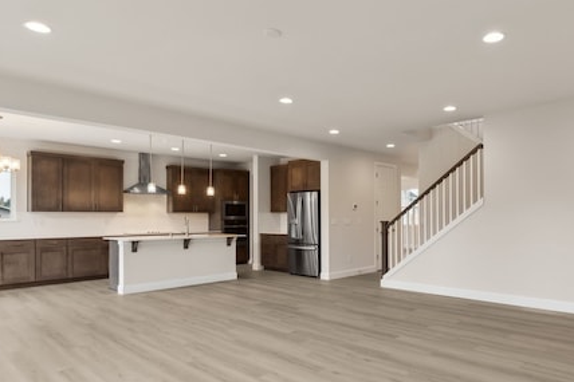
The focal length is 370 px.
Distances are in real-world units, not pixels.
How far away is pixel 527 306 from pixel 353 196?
13.8ft

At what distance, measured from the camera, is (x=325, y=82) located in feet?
13.8

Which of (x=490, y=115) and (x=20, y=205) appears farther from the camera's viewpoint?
(x=20, y=205)

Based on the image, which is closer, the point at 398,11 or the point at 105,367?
the point at 398,11

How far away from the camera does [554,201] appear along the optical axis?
4.45 meters

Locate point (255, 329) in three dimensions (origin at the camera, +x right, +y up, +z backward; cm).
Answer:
(-32, -155, -414)

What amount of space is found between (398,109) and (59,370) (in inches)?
184

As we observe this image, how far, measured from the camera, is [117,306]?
18.2ft

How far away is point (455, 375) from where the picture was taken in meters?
2.63

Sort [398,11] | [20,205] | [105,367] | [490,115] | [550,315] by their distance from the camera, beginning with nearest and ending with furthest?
[398,11] < [105,367] < [550,315] < [490,115] < [20,205]

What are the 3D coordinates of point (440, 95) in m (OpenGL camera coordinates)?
(1.93, 1.18, -4.49)

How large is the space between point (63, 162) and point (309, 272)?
5.28m

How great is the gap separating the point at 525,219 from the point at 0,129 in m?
8.45

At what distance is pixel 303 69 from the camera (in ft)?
12.7

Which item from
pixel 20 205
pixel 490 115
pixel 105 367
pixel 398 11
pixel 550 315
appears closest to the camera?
pixel 398 11

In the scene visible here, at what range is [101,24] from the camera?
320 centimetres

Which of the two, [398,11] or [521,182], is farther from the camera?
[521,182]

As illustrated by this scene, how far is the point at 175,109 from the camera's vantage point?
5467mm

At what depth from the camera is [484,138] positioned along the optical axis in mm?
5221

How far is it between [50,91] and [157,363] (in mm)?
3275

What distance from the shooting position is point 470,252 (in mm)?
5243

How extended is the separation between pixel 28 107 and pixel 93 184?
13.5ft

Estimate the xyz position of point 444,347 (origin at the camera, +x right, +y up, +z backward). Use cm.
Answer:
(150, -149, -324)
